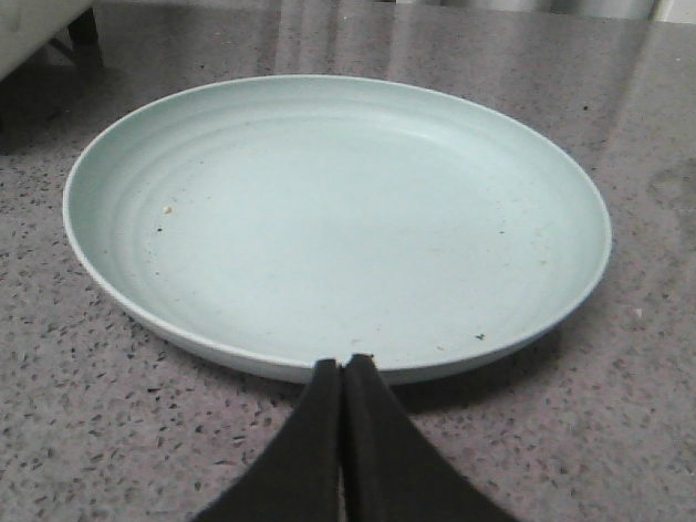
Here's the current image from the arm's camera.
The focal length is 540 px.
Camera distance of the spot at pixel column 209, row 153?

About 10.3 in.

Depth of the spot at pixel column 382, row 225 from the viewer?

About 9.2 in.

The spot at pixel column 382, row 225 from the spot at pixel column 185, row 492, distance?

About 5.2 in.

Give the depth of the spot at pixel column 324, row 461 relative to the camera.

About 3.0 in.

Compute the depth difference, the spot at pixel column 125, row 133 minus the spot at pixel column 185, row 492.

About 3.6 in.

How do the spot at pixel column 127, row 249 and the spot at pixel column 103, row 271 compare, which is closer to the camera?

The spot at pixel column 103, row 271.

